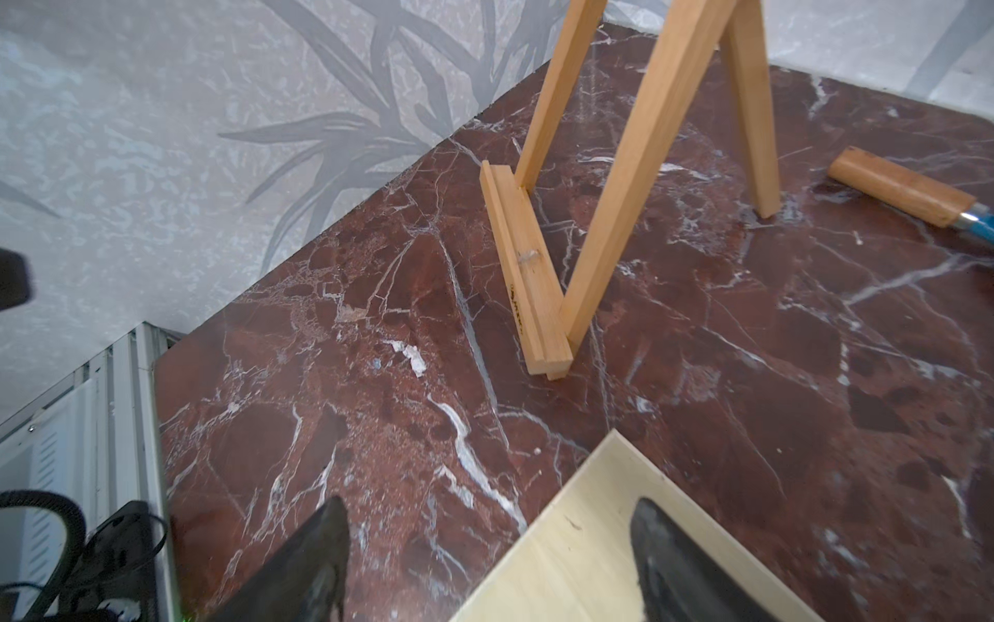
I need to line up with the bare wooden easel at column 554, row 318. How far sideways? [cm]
4.4 right
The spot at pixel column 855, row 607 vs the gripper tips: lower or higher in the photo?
lower
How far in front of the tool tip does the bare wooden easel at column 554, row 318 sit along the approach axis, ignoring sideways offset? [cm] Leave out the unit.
14.7
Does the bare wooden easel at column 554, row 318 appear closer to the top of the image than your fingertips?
yes
